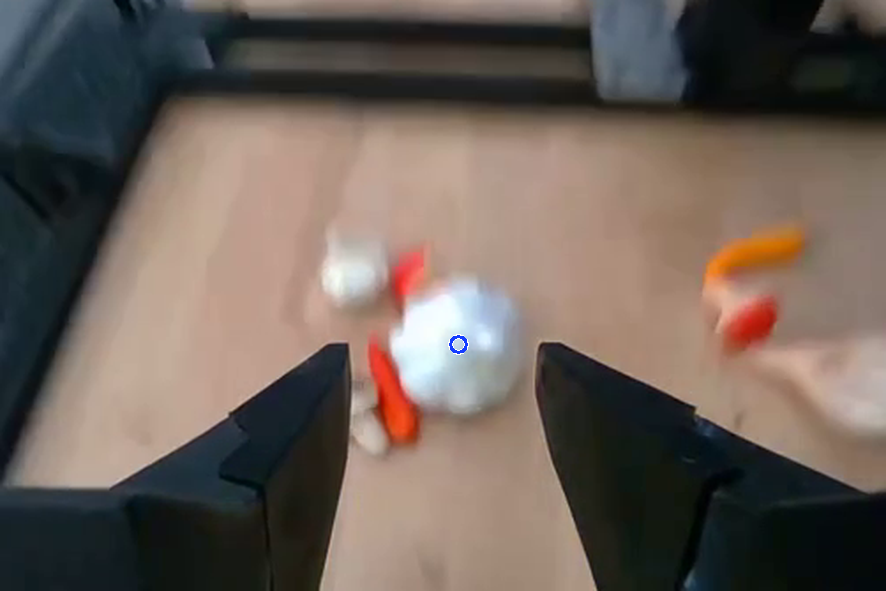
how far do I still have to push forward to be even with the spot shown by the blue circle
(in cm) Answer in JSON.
{"answer_cm": 12.7}
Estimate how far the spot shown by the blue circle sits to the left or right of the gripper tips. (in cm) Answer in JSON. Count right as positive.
{"right_cm": 1.6}
